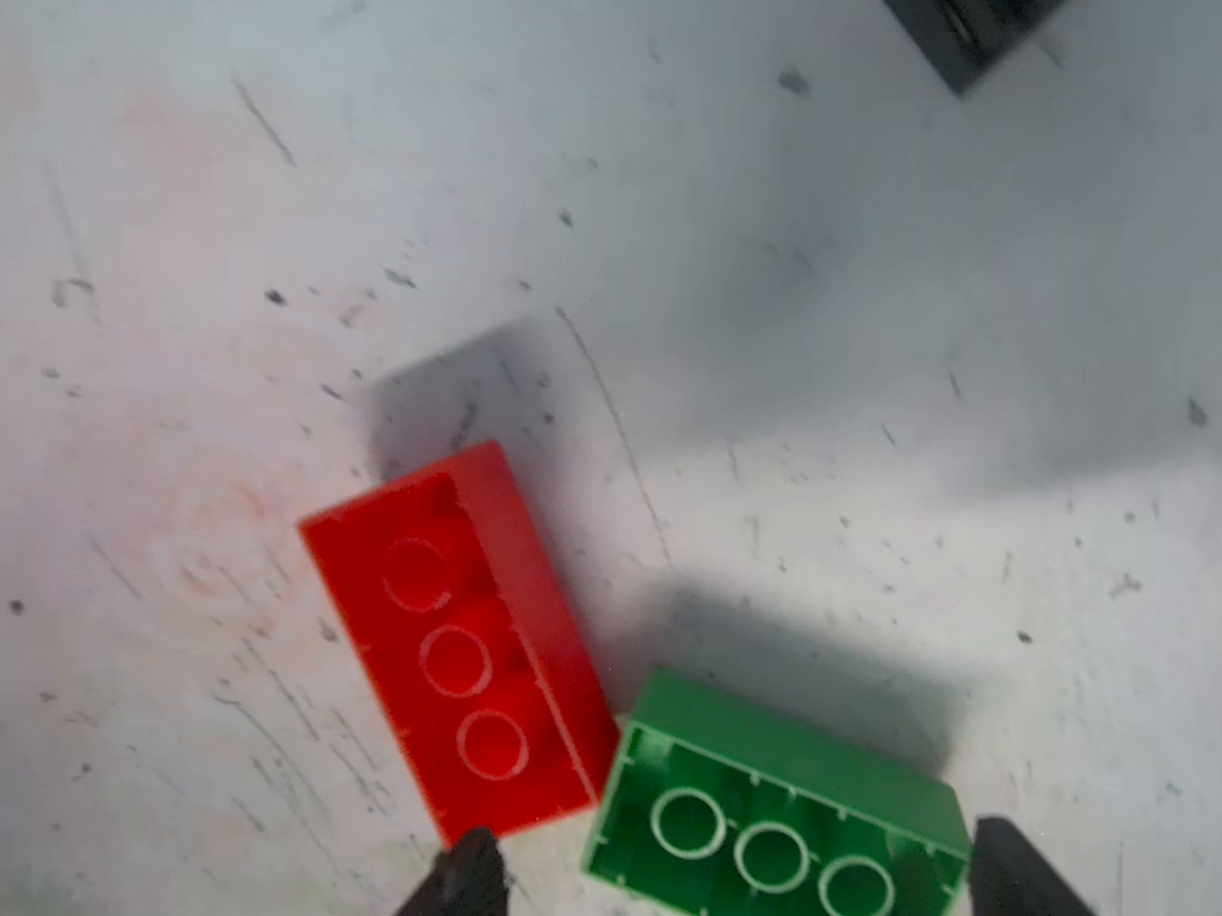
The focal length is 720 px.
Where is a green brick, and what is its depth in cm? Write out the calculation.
Pixel: (806, 844)
Edges: (614, 765), (950, 904)
Size in the image = √((950 − 614)² + (904 − 765)²) = 364 px
Actual size ≈ 6.4 cm
Depth = focal length × actual size ÷ size in the image = 720 × 6.4 ÷ 364 = 12.7 cm
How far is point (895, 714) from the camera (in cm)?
14.6
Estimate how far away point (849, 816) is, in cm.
13.3
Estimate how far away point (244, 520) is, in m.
0.159
